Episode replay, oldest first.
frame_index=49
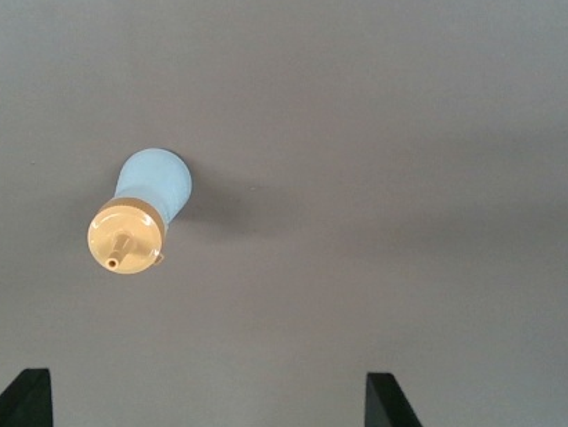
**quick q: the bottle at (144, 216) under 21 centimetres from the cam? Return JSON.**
{"estimate": false}

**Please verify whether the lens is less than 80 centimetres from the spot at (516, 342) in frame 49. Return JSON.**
{"estimate": true}

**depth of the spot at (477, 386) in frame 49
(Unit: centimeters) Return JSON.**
{"estimate_cm": 61.3}

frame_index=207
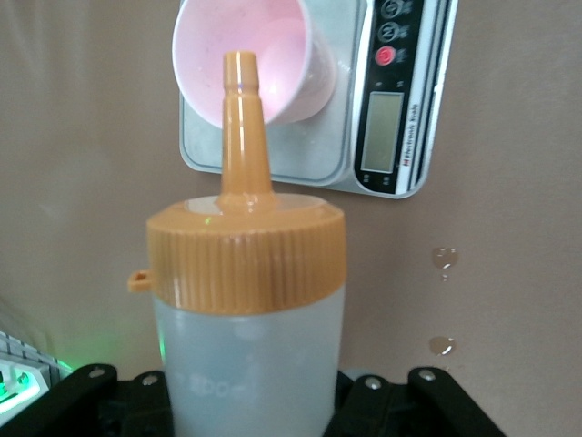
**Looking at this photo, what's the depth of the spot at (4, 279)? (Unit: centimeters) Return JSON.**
{"estimate_cm": 52.6}

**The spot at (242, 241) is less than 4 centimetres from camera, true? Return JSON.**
{"estimate": false}

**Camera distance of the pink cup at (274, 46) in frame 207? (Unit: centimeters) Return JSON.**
{"estimate_cm": 16.7}

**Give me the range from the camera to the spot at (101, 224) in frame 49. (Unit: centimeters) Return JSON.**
{"estimate_cm": 36.3}

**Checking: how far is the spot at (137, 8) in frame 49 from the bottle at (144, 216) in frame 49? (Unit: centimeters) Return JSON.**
{"estimate_cm": 21.7}

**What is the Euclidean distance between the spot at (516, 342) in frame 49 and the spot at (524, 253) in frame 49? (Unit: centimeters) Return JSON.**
{"estimate_cm": 10.3}

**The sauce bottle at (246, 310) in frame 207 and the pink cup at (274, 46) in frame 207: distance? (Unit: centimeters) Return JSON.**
{"estimate_cm": 14.2}

